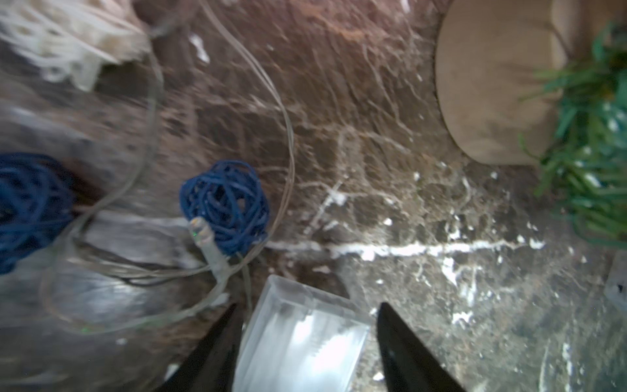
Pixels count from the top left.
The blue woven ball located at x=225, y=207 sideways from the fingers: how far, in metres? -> About 0.032 m left, I think.
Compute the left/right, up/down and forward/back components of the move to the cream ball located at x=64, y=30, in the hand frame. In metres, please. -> Looks like 0.072 m left, 0.098 m up and 0.015 m forward.
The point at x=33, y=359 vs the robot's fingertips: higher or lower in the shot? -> The point at x=33, y=359 is lower in the shot.
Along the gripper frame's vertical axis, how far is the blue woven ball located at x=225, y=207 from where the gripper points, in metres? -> You need 0.045 m up.
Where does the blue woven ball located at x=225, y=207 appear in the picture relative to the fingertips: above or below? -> In the picture, the blue woven ball located at x=225, y=207 is above the fingertips.
